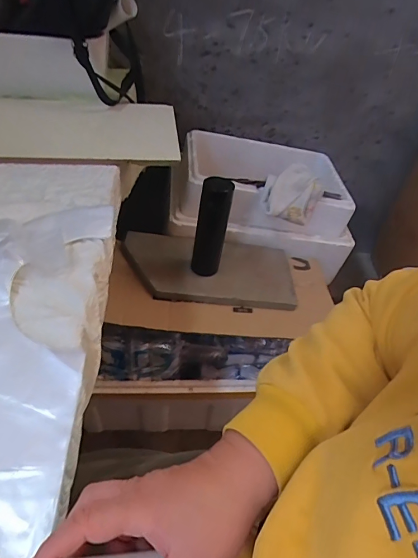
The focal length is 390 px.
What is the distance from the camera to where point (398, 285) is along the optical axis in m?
0.33

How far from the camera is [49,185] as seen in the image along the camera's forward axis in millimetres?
603

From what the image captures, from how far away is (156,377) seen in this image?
0.82m

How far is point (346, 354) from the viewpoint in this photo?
1.088ft

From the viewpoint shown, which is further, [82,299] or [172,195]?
[172,195]

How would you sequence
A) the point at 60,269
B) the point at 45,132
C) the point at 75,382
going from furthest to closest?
1. the point at 45,132
2. the point at 60,269
3. the point at 75,382

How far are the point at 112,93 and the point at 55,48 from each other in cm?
11.8

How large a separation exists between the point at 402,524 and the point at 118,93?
2.660 ft

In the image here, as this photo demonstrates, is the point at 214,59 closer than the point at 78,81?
No

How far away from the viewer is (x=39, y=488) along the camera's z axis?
32.3 centimetres

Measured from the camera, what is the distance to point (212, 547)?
25.4 cm

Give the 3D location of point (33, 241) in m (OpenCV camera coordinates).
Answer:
(-0.228, -0.049, 0.513)

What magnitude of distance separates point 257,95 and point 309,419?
917mm

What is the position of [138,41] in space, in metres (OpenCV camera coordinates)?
(-0.165, -0.557, 0.926)

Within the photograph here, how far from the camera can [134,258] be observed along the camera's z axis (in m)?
0.88

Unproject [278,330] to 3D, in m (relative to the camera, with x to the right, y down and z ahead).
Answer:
(0.137, 0.102, 0.781)

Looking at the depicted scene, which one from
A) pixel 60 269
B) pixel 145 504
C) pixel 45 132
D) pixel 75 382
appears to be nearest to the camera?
pixel 145 504

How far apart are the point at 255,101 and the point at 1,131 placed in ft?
2.10

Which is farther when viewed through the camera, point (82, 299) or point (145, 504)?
point (82, 299)

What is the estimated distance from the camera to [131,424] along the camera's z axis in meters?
0.94

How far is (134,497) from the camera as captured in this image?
0.881 ft

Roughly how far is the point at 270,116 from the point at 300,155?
138 millimetres

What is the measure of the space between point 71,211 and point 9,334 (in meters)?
0.21
